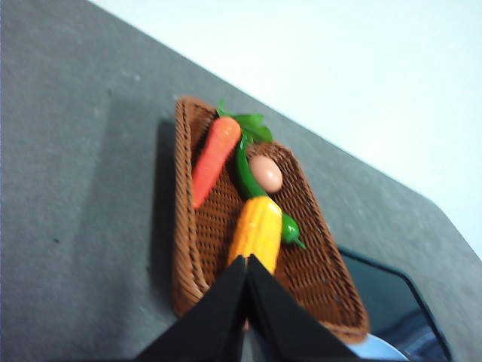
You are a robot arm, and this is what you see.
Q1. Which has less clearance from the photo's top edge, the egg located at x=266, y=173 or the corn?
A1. the egg

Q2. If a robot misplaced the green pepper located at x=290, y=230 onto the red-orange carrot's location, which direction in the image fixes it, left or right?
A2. right

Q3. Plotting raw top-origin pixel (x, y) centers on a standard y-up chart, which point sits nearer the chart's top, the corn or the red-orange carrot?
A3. the corn

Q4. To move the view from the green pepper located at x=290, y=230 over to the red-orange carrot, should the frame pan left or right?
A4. left

